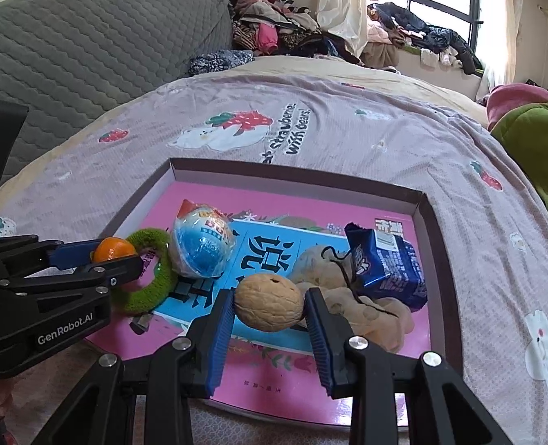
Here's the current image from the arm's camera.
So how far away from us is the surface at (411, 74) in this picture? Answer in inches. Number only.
74.5
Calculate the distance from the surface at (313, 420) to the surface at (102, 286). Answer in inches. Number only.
5.9
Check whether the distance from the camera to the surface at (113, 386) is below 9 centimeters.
Yes.
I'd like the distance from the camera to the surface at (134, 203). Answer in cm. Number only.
23.5
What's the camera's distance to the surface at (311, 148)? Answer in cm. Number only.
35.1
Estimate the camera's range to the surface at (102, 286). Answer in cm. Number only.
11.4
